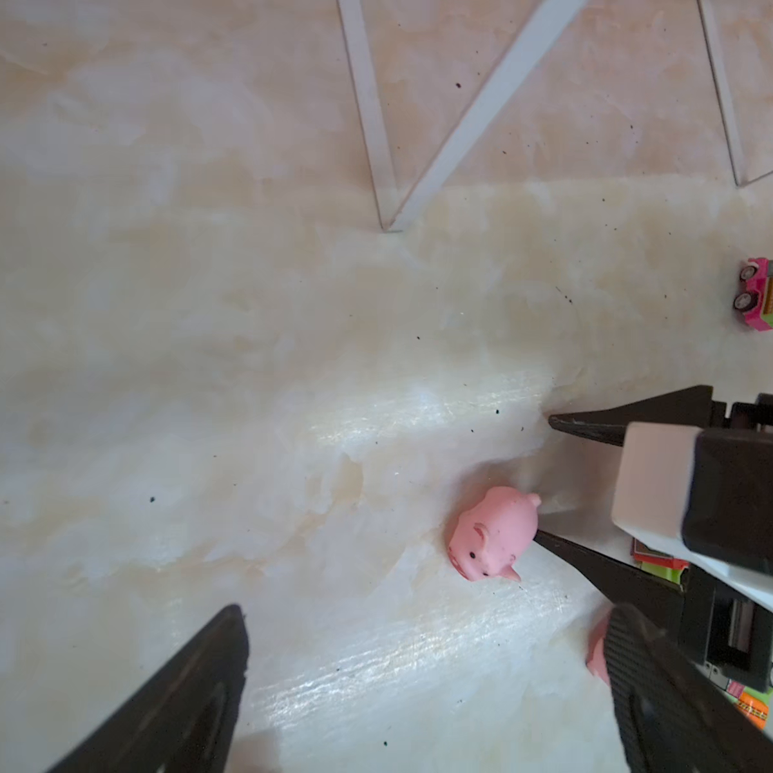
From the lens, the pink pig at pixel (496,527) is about 20.3 centimeters away.
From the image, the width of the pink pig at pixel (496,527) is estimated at 3.5 centimeters.
